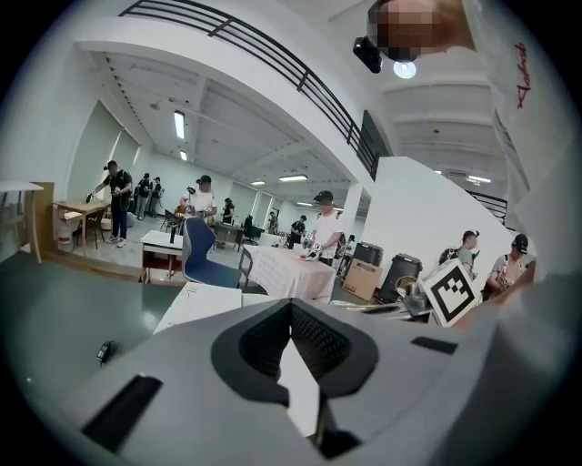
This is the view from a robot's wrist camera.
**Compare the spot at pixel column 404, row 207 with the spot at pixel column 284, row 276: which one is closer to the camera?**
The spot at pixel column 284, row 276

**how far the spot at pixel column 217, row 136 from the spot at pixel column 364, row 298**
Approx. 16.1 feet

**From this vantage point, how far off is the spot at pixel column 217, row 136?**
Approx. 9.0 feet

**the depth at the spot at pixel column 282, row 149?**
Approx. 9.3 feet

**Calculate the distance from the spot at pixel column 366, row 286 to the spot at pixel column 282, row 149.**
Approx. 11.1 feet

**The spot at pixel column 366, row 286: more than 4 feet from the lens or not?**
Yes

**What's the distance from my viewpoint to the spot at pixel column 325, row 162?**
Approx. 9.9 feet

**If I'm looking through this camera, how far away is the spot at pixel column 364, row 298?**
Approx. 7.7 feet

